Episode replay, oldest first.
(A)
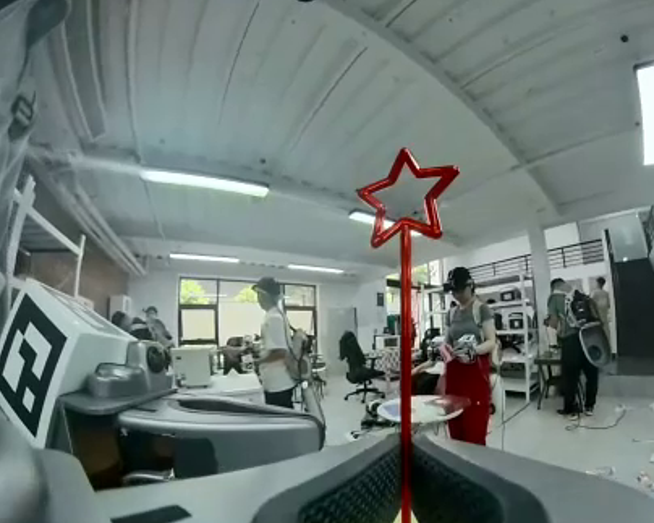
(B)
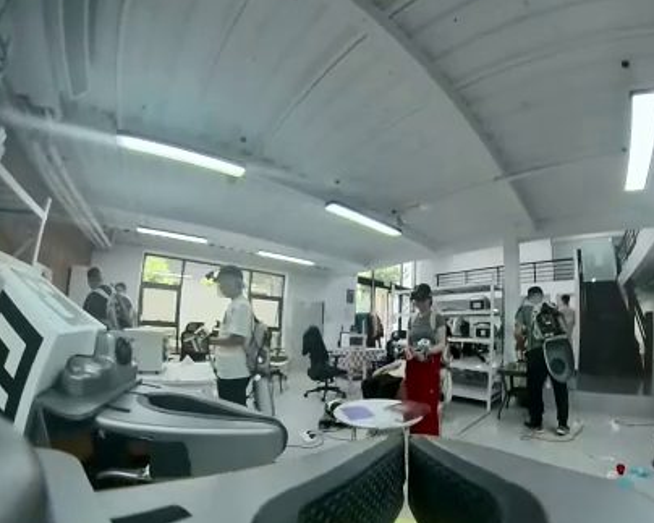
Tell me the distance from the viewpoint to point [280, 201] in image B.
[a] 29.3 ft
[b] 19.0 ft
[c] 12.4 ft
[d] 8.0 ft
[c] 12.4 ft
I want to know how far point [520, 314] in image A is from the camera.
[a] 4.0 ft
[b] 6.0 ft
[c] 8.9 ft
[c] 8.9 ft
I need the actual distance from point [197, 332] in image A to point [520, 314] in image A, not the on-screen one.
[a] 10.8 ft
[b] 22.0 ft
[b] 22.0 ft
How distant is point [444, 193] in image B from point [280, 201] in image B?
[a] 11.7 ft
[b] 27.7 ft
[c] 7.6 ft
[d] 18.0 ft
[c] 7.6 ft
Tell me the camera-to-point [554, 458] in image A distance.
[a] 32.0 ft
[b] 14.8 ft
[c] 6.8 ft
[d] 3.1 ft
[d] 3.1 ft
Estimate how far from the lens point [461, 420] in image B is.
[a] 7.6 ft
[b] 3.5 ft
[a] 7.6 ft
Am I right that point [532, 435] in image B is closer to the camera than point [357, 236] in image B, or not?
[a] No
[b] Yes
[b] Yes
